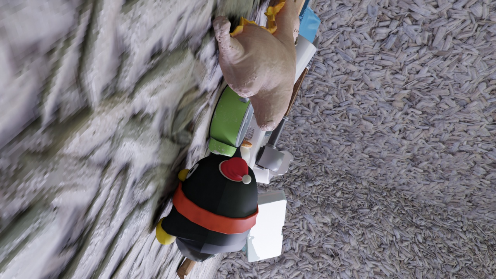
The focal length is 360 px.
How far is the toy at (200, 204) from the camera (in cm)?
39.2
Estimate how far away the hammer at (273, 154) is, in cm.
78.3
